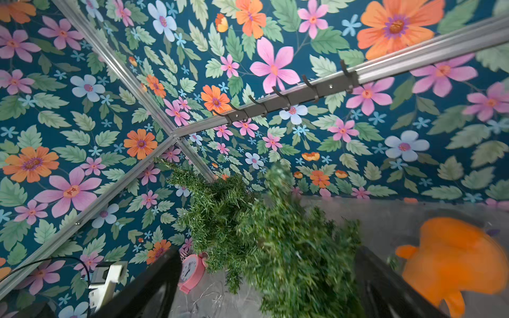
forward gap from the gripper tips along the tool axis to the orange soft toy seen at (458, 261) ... 0.15 meters
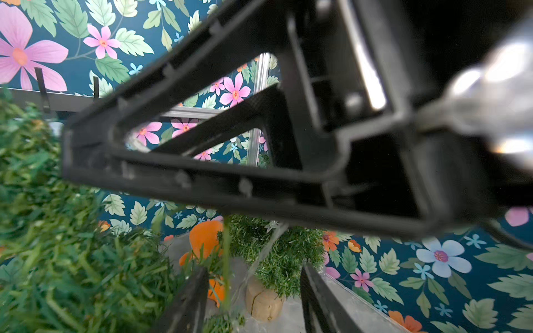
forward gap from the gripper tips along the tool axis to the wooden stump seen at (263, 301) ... 0.18 meters
